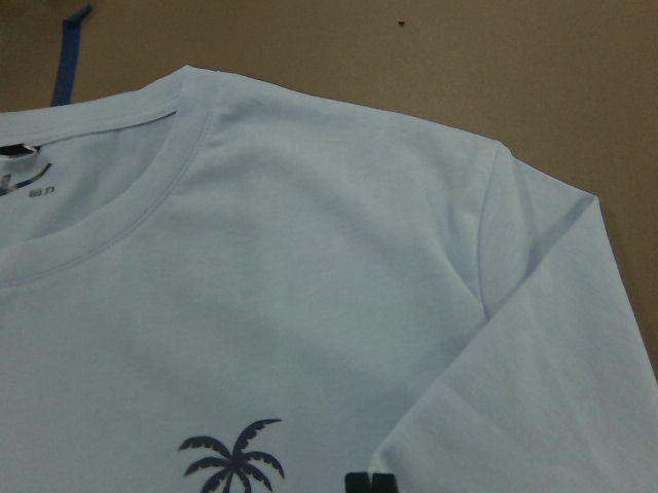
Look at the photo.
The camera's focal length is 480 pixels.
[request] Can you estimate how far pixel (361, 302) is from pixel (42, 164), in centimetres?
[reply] They're about 17.2 cm apart.
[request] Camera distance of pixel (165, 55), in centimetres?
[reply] I'd estimate 26.2 cm.
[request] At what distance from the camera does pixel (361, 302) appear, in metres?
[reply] I'd say 0.205 m.
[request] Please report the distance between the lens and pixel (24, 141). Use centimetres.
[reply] Approximately 24.1 cm.
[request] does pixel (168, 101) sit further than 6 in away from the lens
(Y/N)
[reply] Y
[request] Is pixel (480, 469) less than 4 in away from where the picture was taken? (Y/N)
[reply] N
